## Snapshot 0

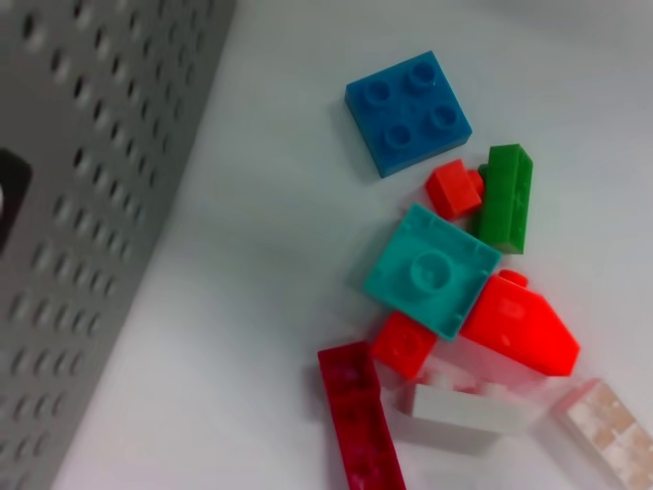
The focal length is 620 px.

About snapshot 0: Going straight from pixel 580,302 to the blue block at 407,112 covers 3.2 inches.
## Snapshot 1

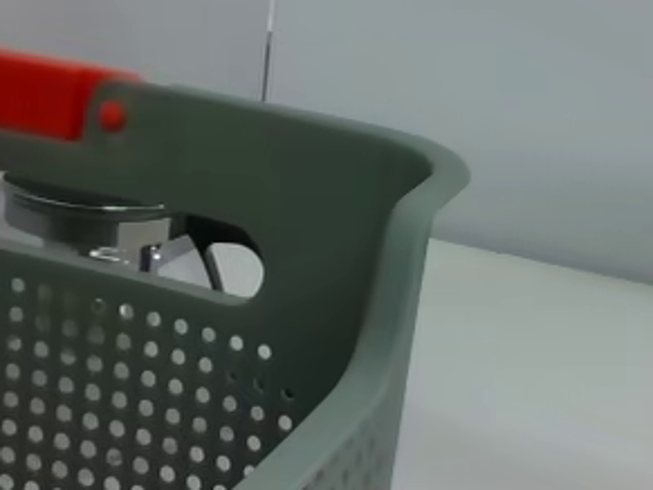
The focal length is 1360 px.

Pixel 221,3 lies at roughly 34.4 inches from the camera.
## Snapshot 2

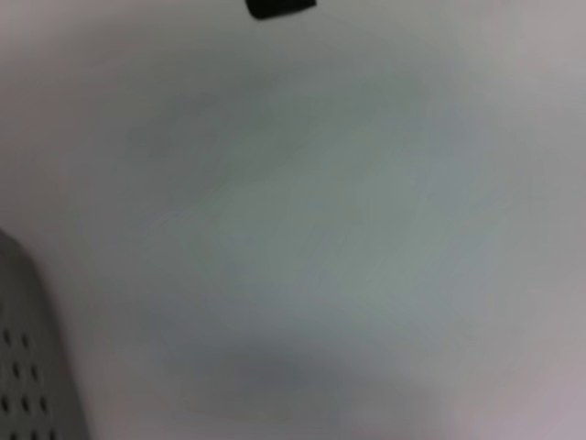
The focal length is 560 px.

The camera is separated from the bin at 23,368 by 6.4 inches.
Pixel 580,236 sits 8.1 inches from the camera.
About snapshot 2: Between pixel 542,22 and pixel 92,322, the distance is 8.6 inches.
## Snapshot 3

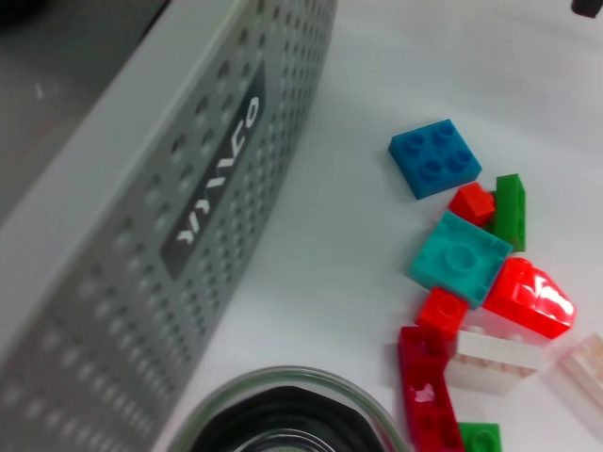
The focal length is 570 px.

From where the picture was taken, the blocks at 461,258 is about 9.4 inches away.
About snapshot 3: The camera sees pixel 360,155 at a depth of 10.6 inches.
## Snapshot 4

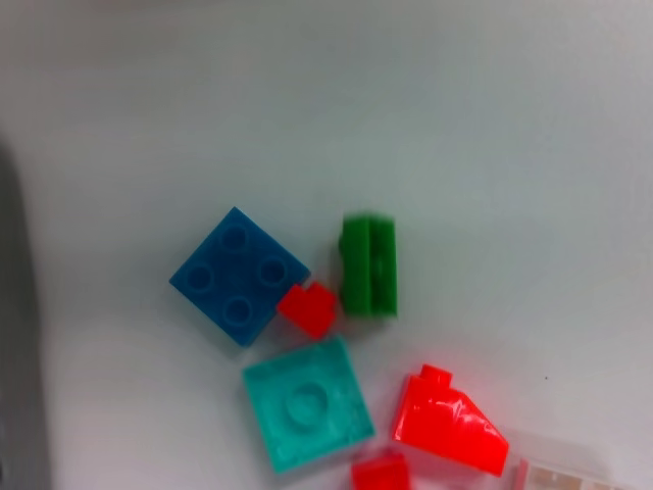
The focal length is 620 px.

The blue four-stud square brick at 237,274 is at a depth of 7.4 inches.
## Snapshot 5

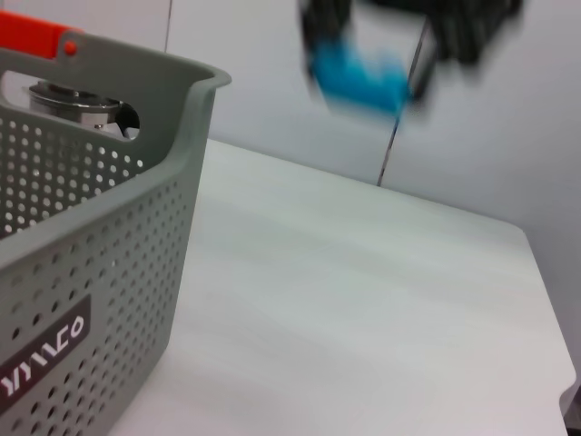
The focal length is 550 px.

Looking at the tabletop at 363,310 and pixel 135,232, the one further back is the tabletop at 363,310.
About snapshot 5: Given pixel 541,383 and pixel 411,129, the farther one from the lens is pixel 411,129.
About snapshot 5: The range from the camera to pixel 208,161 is 31.3 inches.
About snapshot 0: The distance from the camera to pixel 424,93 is 7.8 inches.
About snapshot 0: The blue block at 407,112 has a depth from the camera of 7.7 inches.
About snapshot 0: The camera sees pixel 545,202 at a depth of 8.0 inches.
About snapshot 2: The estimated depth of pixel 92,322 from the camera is 8.2 inches.
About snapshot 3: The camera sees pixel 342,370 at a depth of 8.7 inches.
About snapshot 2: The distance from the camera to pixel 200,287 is 8.3 inches.
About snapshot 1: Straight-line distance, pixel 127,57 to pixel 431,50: 9.2 inches.
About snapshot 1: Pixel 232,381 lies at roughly 16.8 inches from the camera.
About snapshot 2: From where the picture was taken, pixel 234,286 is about 8.2 inches away.
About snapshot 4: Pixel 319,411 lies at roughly 7.2 inches from the camera.
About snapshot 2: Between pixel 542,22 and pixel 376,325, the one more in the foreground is pixel 376,325.
